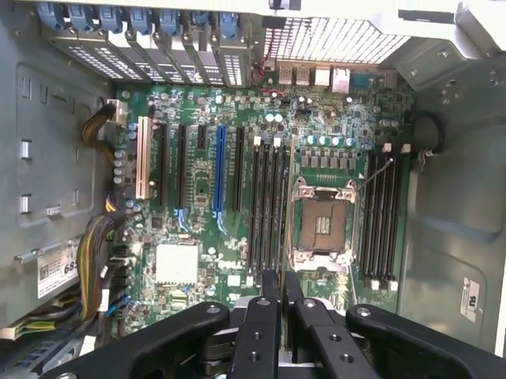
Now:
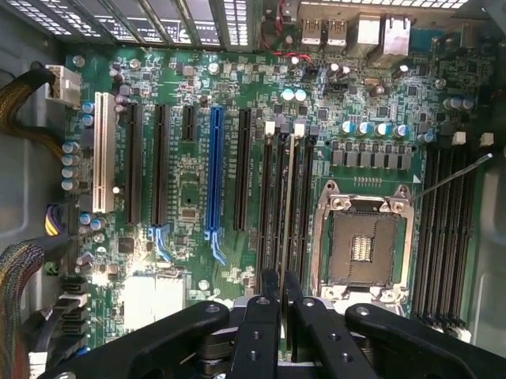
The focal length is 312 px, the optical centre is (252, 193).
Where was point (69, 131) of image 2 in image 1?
[118, 142]
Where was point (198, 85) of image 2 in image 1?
[208, 111]
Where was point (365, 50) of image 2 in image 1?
[322, 87]
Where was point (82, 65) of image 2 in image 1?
[128, 97]
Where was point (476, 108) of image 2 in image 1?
[402, 126]
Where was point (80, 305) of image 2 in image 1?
[125, 264]
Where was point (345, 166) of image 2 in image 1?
[311, 167]
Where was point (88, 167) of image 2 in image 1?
[131, 168]
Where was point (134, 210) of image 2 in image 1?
[164, 197]
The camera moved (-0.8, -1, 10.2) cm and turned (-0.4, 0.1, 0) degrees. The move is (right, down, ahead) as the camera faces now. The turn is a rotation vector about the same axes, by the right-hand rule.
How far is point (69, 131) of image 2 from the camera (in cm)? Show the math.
In image 1: (118, 142)
Lens distortion: small
Corrected for the turn = (118, 142) rotated by (0.4, -0.1, 0) degrees = (117, 140)
Disparity in x = 117 - 69 = 48 px
Pixels from centre = 117 - 252 = -135 px
Depth = (focal length * move right - pixels from centre * move ahead) / disparity = (312 * (-0.8) - (-135) * 10.2) / 48 = (-249.6 - (-1377)) / 48 = 1127.4 / 48 = 23.5 cm
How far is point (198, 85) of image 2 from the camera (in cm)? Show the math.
In image 1: (208, 111)
Lens distortion: small
Corrected for the turn = (208, 111) rotated by (0.4, -0.1, 0) degrees = (207, 109)
Disparity in y = 109 - 85 = 24 px
Pixels from centre = 109 - 193 = -84 px
Depth = (focal length * move down - pixels from centre * move ahead) / disparity = (312 * (-1) - (-84) * 10.2) / 24 = (-312 - (-856.8)) / 24 = 544.8 / 24 = 22.7 cm
